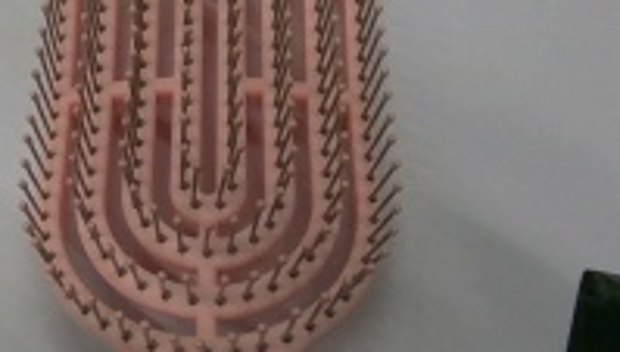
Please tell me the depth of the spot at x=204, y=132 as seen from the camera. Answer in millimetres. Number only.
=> 137
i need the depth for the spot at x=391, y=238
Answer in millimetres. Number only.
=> 146
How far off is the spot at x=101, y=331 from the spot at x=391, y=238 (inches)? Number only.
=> 2.5
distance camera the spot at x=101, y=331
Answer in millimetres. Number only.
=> 113
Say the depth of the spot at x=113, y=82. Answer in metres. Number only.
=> 0.140
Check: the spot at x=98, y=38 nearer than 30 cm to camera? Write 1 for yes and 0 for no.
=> 1
